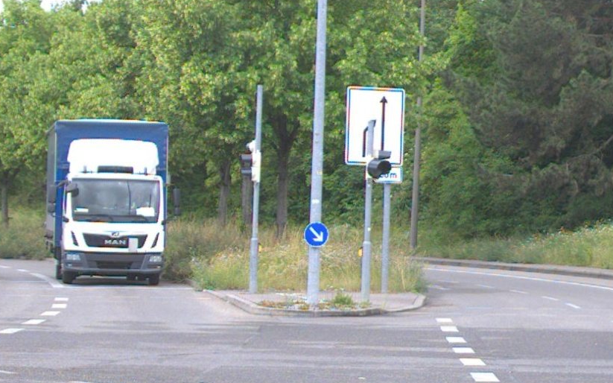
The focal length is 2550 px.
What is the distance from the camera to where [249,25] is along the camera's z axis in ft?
203

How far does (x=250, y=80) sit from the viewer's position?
61.0 meters

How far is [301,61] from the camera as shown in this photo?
61.3 m

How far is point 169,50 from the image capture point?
229ft

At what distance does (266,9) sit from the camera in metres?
62.9

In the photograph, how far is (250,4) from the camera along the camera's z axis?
62.2 metres

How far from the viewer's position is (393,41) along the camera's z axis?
204 feet

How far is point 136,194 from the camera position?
59374mm

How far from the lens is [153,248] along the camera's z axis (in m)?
57.8
